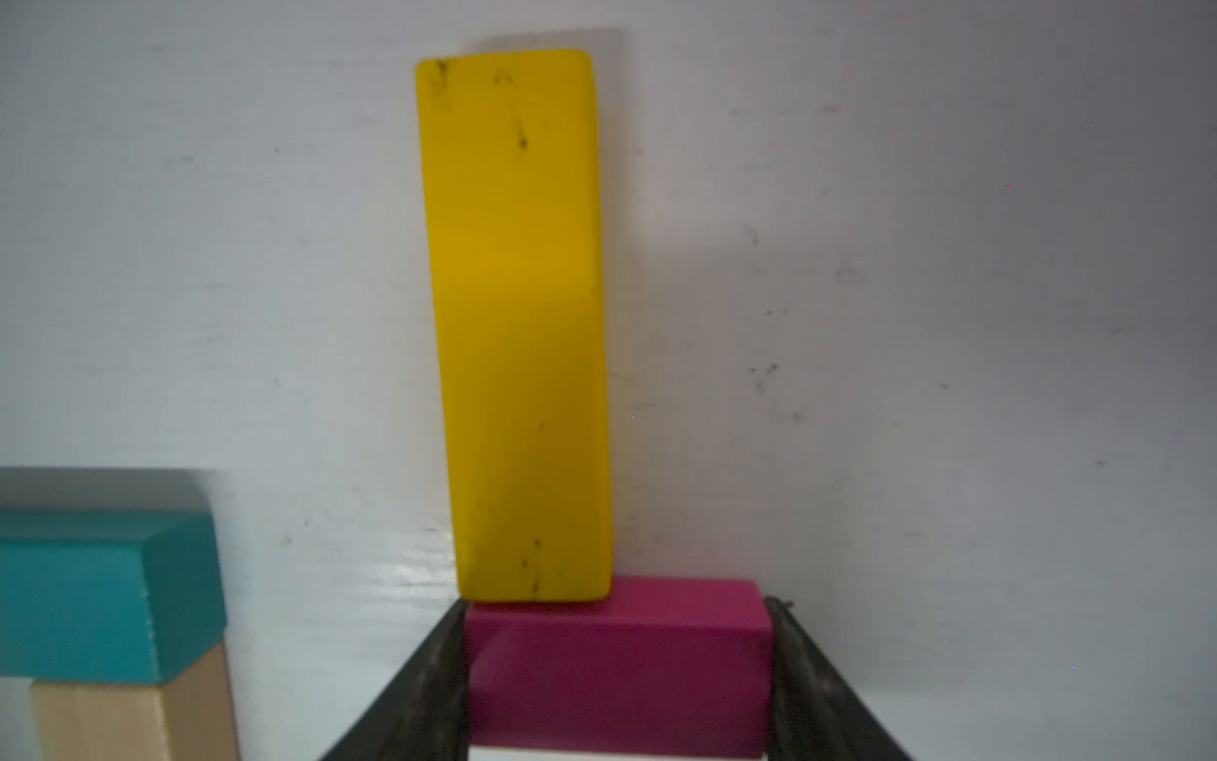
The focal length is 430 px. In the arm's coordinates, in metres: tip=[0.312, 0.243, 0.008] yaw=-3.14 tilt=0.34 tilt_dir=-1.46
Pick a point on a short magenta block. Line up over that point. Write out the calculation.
Short magenta block: pixel (619, 664)
Spot straight below the gripper: (630, 625)
Error right in the picture ≈ -0.003 m
Error up in the picture ≈ 0.003 m
Picture right, in the arm's axes = (cos(yaw), sin(yaw)) = (cos(-3.14), sin(-3.14)) = (-1.000, -0.002)
Picture up, in the arm's axes = (-sin(yaw), cos(yaw)) = (0.002, -1.000)
Move = error right × picture right + error up × picture up = -0.003 × (-1.000, -0.002) + 0.003 × (0.002, -1.000) = (0.003, -0.003) m
Target = tip + move = (0.312, 0.243) + (0.003, -0.003) = (0.315, 0.240) m
Length of the move = √(0.003² + (-0.003)²) = 0.004 m
Lined up already (within 0.02 m)? 0.004 < 0.02, so yes
